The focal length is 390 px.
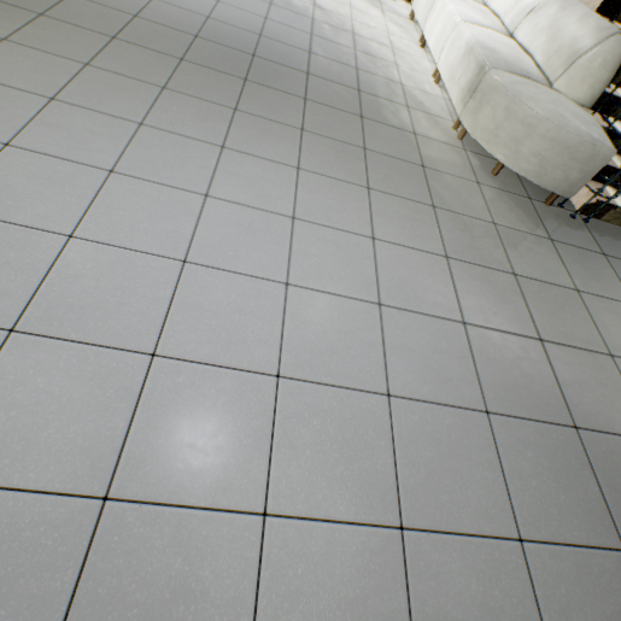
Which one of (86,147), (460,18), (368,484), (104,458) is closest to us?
(104,458)

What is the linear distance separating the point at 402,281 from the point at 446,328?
1.14ft

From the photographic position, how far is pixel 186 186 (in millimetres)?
2097

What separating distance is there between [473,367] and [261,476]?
119cm

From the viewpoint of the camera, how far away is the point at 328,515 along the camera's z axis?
1.39 meters

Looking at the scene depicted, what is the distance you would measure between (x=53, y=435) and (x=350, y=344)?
46.7 inches

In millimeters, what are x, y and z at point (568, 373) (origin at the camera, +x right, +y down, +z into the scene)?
(1412, 336, 2153)

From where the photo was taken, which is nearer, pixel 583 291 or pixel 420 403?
pixel 420 403

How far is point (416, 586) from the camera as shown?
1.35m

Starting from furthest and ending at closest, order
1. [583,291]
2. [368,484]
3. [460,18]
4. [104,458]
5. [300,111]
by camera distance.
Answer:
[460,18] → [300,111] → [583,291] → [368,484] → [104,458]

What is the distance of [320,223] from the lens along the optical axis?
2.25m

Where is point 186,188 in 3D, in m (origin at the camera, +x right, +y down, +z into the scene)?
(-0.69, -0.68, 2.09)

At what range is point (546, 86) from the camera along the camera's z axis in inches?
127

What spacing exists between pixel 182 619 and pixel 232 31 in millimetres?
4163

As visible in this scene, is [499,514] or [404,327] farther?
[404,327]

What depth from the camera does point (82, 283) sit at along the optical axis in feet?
5.22

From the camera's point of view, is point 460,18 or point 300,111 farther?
point 460,18

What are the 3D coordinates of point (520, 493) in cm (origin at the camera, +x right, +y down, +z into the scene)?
(87, 75, 166)

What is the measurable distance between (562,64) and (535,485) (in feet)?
11.1

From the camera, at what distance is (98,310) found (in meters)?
1.55

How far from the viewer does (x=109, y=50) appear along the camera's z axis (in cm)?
265

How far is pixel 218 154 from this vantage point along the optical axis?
2.34m

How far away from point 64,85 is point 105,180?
3.00 feet
